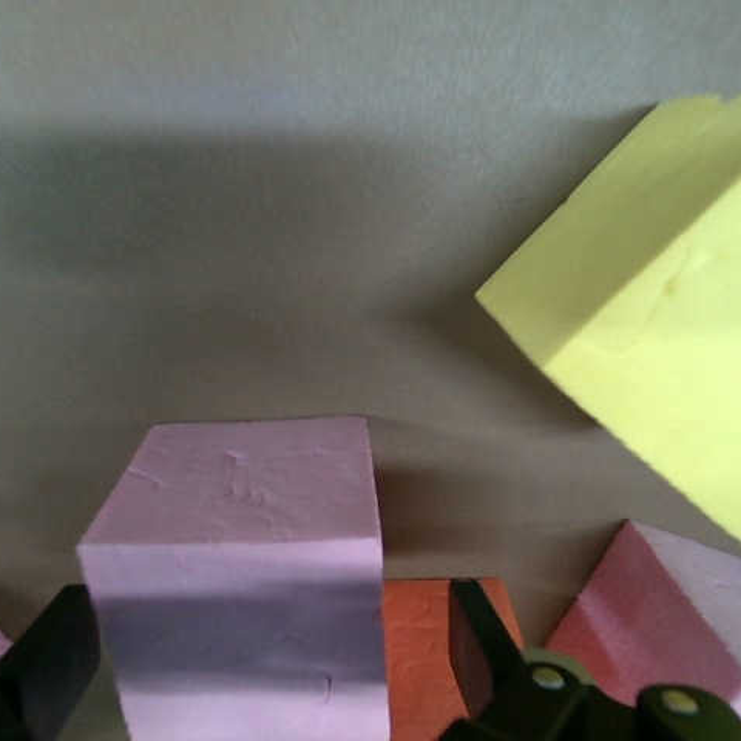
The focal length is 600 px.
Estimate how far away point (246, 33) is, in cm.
14.0
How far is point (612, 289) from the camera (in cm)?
10.3
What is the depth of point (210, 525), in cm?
12.9
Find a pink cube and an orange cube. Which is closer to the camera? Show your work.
Pink cube: at (233, 571), depth ~ 12.4 cm
Orange cube: at (417, 641), depth ~ 17.1 cm
Depths: 12.4 < 17.1
Closer: pink cube
